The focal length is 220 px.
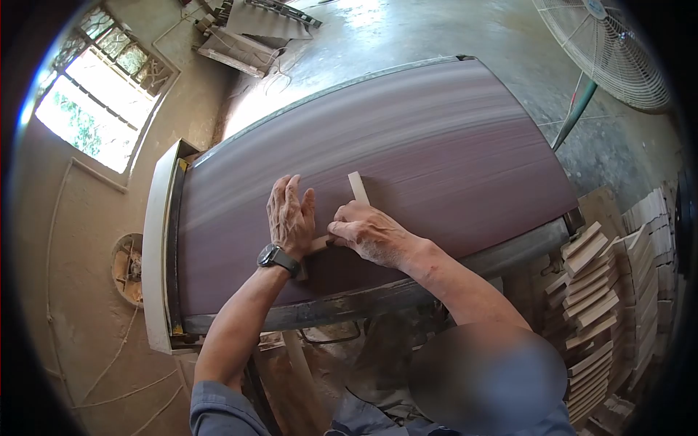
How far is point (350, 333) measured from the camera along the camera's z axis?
1.054m

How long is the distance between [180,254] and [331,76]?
1.976 meters

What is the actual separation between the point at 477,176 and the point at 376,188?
0.610 ft

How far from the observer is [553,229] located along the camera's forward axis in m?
0.284

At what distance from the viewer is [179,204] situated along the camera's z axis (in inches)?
21.57

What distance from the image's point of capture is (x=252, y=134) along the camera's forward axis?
52.5 cm

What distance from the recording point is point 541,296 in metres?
0.366

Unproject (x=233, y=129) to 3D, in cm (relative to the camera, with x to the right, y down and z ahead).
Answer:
(-123.5, -96.3, 192.3)

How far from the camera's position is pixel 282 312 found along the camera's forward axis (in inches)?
14.58

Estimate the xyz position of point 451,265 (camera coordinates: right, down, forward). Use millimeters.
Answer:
(127, 56, 264)

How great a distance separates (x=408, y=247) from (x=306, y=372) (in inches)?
37.84

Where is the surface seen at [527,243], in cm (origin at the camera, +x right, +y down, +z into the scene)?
(30.2, 3.6, 29.7)

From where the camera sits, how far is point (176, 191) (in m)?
0.546

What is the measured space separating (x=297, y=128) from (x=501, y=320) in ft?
1.726

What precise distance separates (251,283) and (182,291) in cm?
36.1

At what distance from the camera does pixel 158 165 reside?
0.615 metres

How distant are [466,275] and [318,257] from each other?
0.234 m

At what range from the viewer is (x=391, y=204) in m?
0.380
